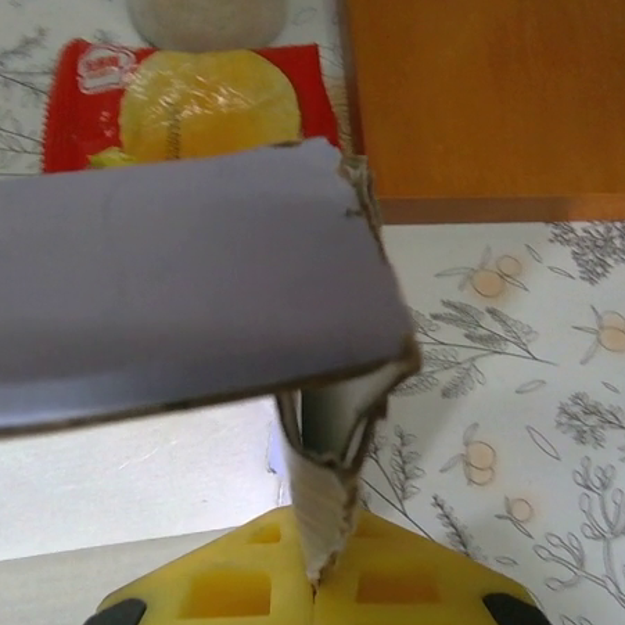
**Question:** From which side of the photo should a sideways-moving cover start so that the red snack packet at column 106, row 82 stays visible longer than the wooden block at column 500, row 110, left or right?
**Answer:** Right

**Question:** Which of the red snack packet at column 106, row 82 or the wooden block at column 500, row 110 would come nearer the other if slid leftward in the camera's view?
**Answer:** The wooden block

